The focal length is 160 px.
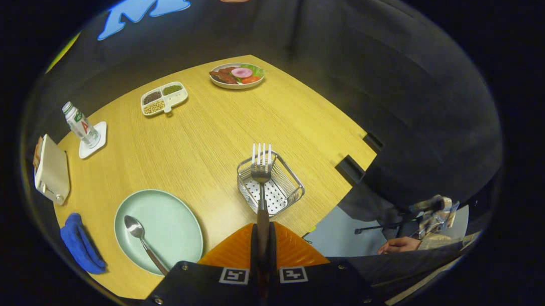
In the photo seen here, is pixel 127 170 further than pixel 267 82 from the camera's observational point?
No

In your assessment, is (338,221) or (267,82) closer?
(267,82)

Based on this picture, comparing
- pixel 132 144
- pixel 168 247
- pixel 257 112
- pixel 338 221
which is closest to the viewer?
pixel 168 247

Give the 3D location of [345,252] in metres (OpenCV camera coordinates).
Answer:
(0.558, 0.840, 0.889)

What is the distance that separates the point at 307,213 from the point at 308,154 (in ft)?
0.555

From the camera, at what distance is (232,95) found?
0.497m

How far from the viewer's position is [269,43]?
76.0 centimetres

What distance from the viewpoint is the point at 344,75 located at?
2.167 ft

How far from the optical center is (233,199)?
0.301 meters

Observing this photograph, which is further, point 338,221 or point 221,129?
point 338,221

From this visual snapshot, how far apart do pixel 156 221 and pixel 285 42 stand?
1101mm

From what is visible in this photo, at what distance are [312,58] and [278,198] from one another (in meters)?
0.842

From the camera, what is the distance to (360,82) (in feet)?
2.044

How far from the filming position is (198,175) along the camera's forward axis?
1.033ft

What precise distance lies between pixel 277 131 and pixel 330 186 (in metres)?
0.214

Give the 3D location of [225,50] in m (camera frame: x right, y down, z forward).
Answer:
(-0.228, -0.603, 0.633)

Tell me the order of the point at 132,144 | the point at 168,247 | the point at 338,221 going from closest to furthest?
the point at 168,247, the point at 132,144, the point at 338,221

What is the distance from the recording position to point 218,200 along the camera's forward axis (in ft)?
0.961

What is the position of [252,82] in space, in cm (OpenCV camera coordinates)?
(-7.0, -30.6, 55.0)

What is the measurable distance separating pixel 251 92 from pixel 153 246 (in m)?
0.580

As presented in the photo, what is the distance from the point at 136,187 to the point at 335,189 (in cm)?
45.9

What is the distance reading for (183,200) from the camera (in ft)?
0.899

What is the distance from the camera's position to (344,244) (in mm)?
929
